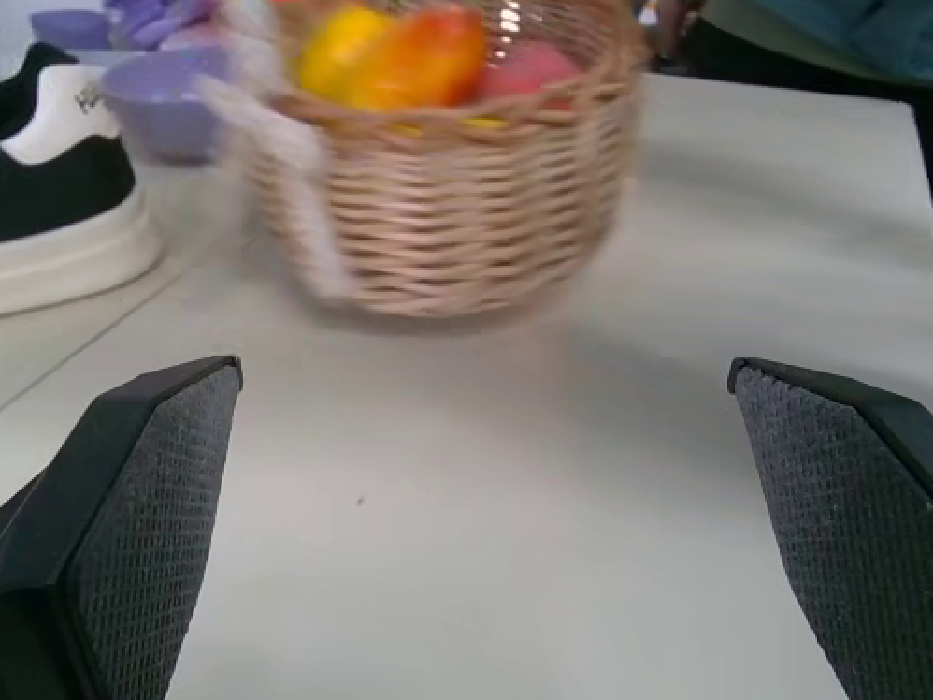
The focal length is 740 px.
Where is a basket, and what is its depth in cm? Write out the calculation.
Position in the image: (447, 214)
Opposite edges: (244, 166), (638, 108)
Span in the image = √((638 − 244)² + (166 − 108)²) = 398 px
Real span ≈ 16.2 cm
Depth = focal length × real span ÷ span in the image = 740 × 16.2 ÷ 398 = 30.1 cm
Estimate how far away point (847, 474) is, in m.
0.077
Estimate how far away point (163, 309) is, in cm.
38.6
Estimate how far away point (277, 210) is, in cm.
29.6
